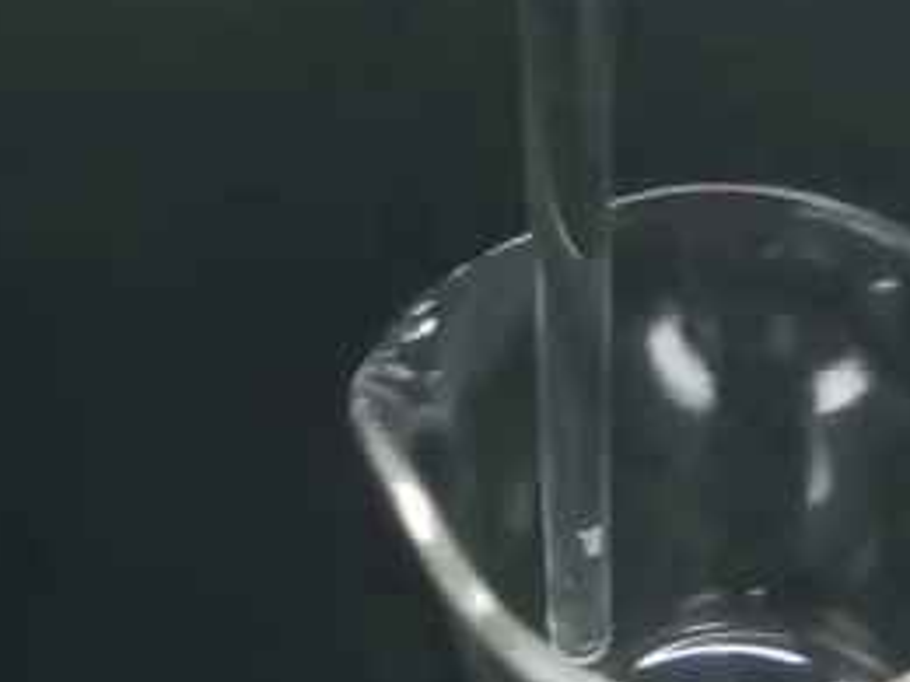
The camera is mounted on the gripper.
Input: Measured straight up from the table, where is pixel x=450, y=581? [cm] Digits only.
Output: 9.9
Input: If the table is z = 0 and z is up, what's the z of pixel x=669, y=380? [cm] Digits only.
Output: 6.6
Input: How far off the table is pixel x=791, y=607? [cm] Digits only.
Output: 1.8
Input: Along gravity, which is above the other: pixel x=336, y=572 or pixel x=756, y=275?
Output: pixel x=756, y=275
